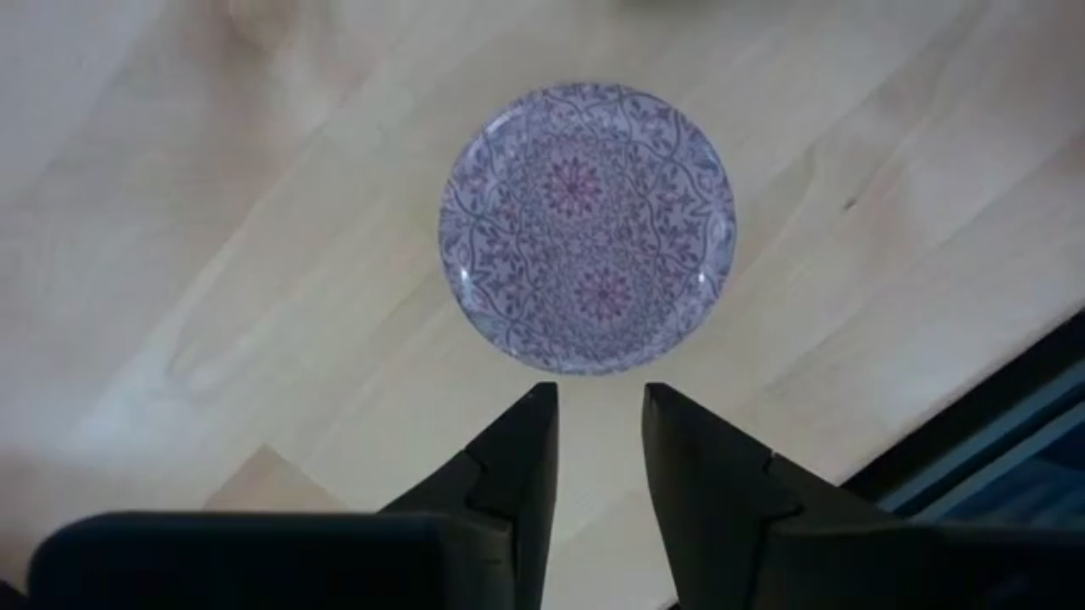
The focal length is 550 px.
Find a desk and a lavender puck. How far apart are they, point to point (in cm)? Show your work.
Desk: at (204, 204), depth ≈ 15.4 cm
Lavender puck: at (589, 226), depth ≈ 11.8 cm
Gap across the image ≈ 10.7 cm
Depth gap = 15.4 − 11.8 = 3.6 cm
Straight-line distance = √(gap across the image² + depth gap²) = √(10.7² + 3.6²) = 11.3 cm
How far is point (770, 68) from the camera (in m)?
0.146
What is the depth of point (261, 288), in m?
0.162
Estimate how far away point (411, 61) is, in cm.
14.4
